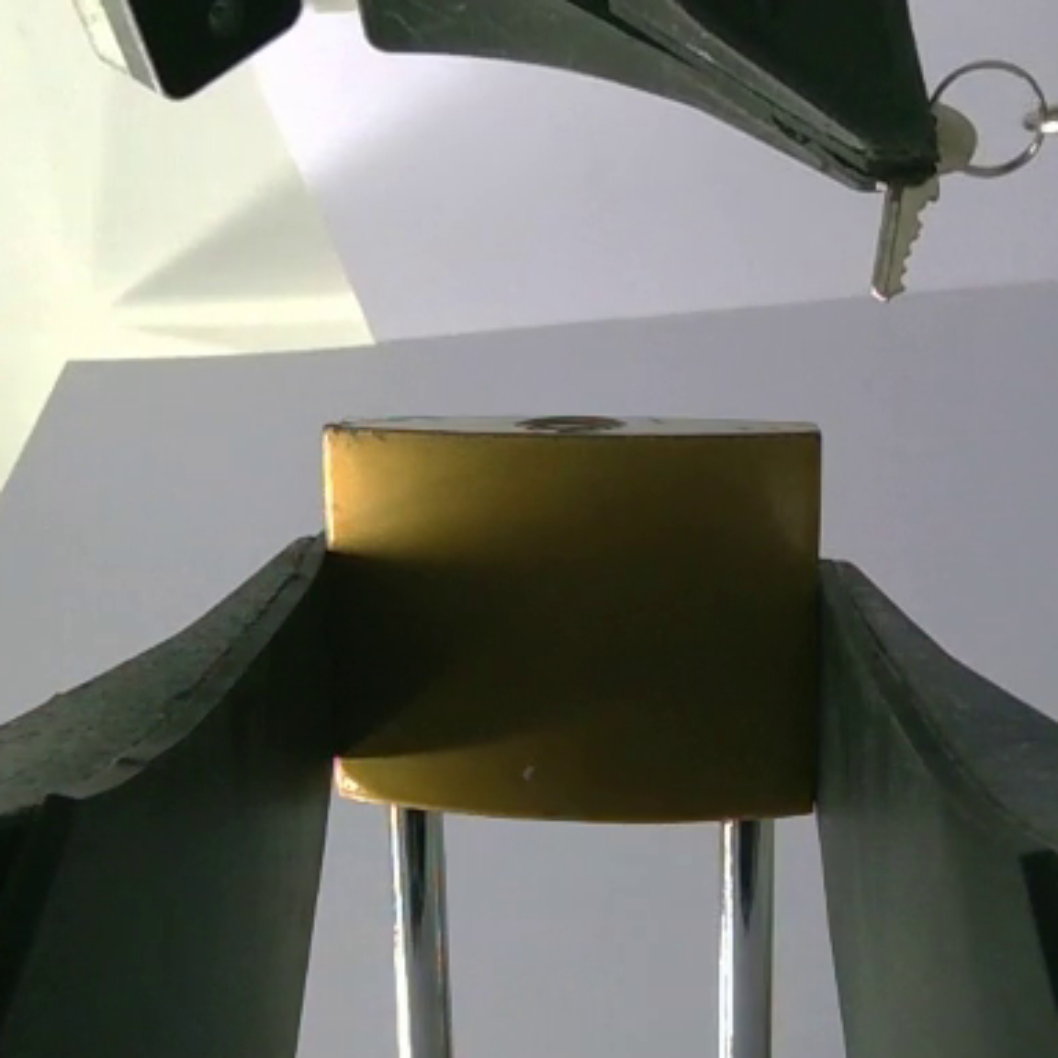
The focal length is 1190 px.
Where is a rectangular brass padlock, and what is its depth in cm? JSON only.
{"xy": [571, 659], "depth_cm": 13.2}
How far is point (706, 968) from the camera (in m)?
0.740
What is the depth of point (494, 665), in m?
0.132
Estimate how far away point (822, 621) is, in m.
0.132
